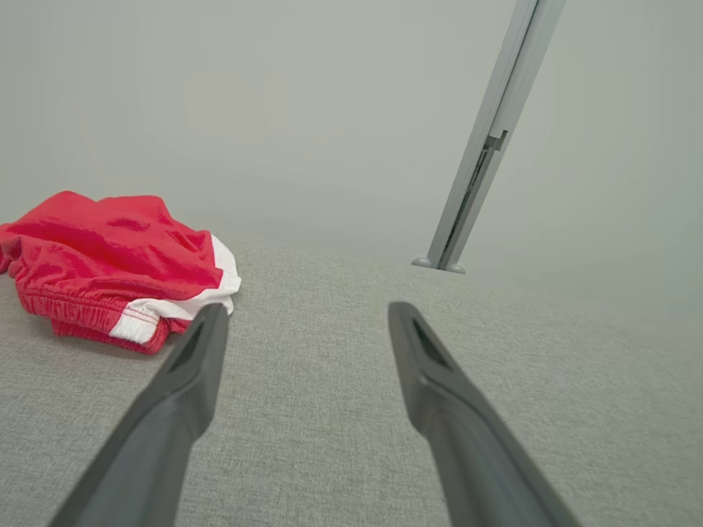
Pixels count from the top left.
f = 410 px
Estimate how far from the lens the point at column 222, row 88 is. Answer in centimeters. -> 73.0 cm
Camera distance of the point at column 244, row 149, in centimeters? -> 77.5 cm
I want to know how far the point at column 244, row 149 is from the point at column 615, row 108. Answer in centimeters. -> 69.6 cm
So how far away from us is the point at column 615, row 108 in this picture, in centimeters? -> 78.7 cm
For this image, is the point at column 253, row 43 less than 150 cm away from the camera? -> Yes
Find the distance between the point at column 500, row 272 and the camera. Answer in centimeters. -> 90.4 cm
